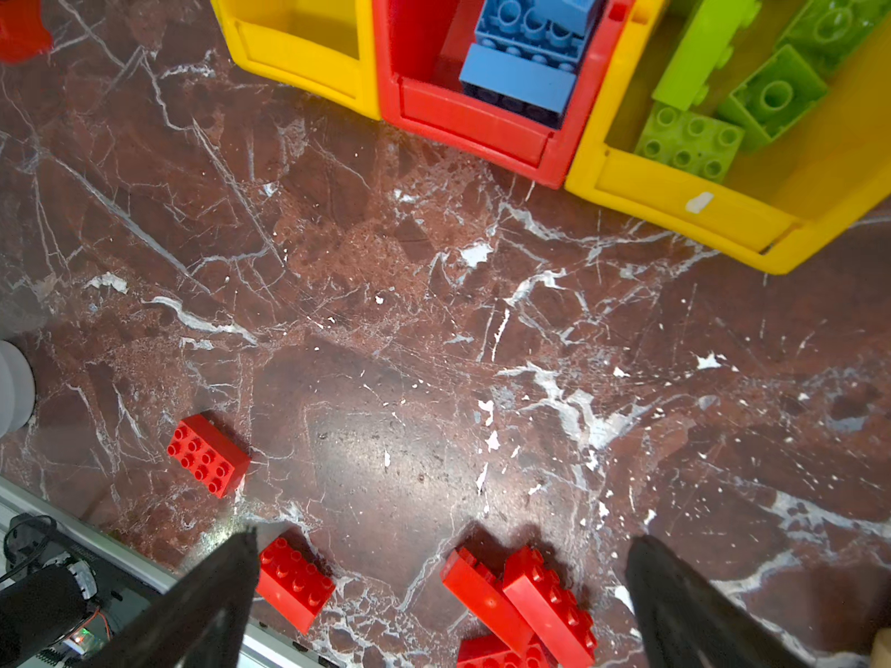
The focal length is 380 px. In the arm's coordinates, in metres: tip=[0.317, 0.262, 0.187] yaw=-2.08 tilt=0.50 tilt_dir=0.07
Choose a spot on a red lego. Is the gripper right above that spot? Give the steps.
Red lego: pixel (545, 604)
Going straight down, the gripper lands at: (505, 398)
Error right in the image: about 0.029 m
Error up in the image: about -0.114 m
Image right, in the arm's axes = (cos(yaw), sin(yaw)) = (cos(-2.08), sin(-2.08)) = (-0.487, -0.873)
Image up, in the arm's axes = (-sin(yaw), cos(yaw)) = (0.873, -0.487)
Move = error right * image right + error up * image up = 0.029 * (-0.487, -0.873) + (-0.114) * (0.873, -0.487) = (-0.114, 0.030) m
Target = tip + move = (0.317, 0.262) + (-0.114, 0.030) = (0.203, 0.292) m
Length of the move = sqrt((-0.114)^2 + 0.030^2) = 0.118 m
Lined up (within 0.02 m)? 0.118 >= 0.02, so no
